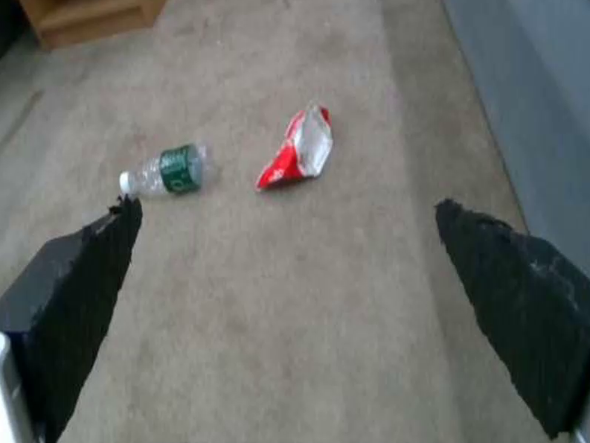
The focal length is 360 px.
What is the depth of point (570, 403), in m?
0.076
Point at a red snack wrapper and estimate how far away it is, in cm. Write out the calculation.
Position in the image: (301, 158)
Opposite edges: (285, 181), (326, 109)
Apparent size = √((326 − 285)² + (181 − 109)²) = 83 px
Physical size ≈ 13.5 cm
Depth = focal length × physical size / apparent size = 360 × 13.5 / 83 = 58.6 cm
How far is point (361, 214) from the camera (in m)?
0.544
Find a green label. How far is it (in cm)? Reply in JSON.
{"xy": [175, 169], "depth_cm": 62.7}
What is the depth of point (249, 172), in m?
0.654
